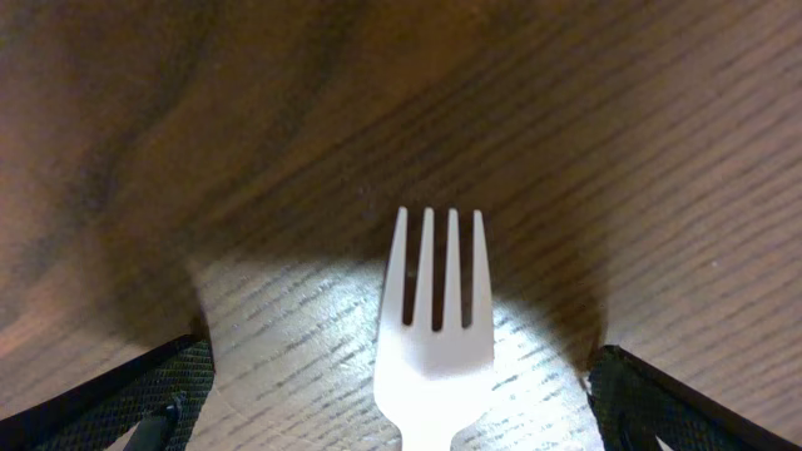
Q1. How far left/right must the TCP travel to sit in line with the white fork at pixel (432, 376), in millimeters?
A1. For the fingers to line up with the white fork, the hand should shift 8 mm to the right.

Q2. Tell me the distance from the viewpoint to the white fork. (in millimeters)
A2. The distance between the lens and the white fork is 88 mm.

